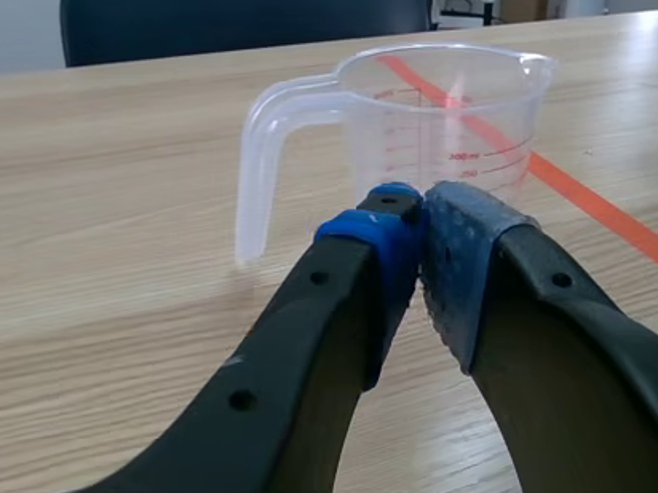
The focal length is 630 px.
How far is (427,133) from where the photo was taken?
0.812ft

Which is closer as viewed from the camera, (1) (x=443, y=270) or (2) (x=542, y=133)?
(1) (x=443, y=270)

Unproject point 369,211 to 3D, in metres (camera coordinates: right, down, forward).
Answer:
(0.007, -0.006, 0.108)

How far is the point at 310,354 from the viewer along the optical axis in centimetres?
7.6

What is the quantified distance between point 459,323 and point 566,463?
0.034 m

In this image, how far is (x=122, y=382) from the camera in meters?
0.243

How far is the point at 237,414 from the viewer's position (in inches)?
2.68

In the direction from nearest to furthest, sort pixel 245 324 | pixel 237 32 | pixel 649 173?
pixel 245 324 → pixel 649 173 → pixel 237 32

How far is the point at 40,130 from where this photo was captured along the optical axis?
0.462 meters

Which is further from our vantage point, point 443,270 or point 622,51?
point 622,51

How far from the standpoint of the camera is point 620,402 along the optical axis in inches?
2.74

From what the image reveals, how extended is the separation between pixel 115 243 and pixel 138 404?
11.8 centimetres

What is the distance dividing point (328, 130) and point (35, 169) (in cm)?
19.4

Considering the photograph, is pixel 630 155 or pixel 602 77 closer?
pixel 630 155

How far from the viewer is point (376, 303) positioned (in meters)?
0.103

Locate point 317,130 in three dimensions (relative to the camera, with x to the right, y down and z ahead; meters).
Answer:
(-0.008, -0.084, 0.449)

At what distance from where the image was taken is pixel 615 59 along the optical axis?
58.1 centimetres

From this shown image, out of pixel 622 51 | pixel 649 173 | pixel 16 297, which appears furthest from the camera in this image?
pixel 622 51

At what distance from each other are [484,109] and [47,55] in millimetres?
1662

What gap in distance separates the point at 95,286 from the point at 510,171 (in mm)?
195

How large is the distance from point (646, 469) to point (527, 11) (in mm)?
2414

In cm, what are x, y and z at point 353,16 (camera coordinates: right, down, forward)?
(3.1, -28.5, 76.4)

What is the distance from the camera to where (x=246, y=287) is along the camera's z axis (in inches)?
11.46
